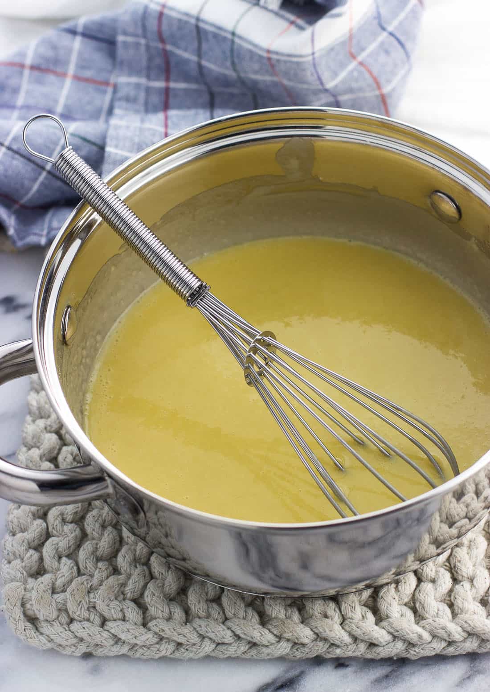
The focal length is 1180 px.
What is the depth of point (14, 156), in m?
0.601
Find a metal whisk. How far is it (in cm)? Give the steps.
Position in the image: (268, 356)
Opposite edges: (23, 134), (434, 484)
Size in the image = √((434 - 23)² + (484 - 134)²) = 540 px
Real size ≈ 22.5 cm
Distance from the camera = focal length · real size / size in the image = 1180 · 22.5 / 540 = 49.2 cm
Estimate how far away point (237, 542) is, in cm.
41.1
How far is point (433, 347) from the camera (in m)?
0.550
